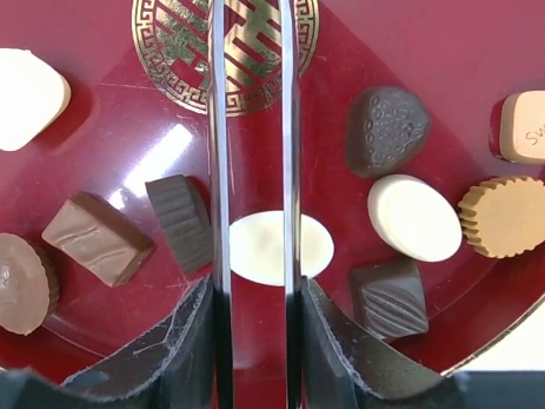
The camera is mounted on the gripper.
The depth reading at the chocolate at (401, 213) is 167 mm.
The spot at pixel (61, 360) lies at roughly 172 mm from the camera.
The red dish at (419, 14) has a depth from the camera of 177 mm.
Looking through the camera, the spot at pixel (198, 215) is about 160 mm away.
